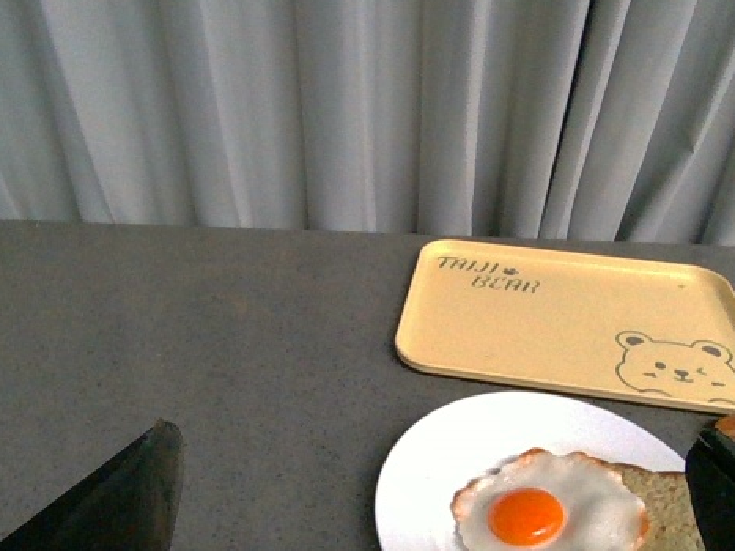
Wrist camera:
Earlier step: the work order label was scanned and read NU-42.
Input: What is the distance between the camera and the plate located at (422, 525)?
Output: I'd estimate 356 millimetres.
Input: For my depth test, please say which of pixel (44, 498) and pixel (258, 238) is the farther object.
Output: It would be pixel (258, 238).
Input: How far into the scene is pixel (362, 369), counting from the camera?
Output: Somewhere near 513 millimetres.
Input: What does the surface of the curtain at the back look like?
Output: Hanging in vertical folds.
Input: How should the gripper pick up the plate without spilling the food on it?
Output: Grip the rim and keep it level.
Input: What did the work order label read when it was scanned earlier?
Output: NU-42
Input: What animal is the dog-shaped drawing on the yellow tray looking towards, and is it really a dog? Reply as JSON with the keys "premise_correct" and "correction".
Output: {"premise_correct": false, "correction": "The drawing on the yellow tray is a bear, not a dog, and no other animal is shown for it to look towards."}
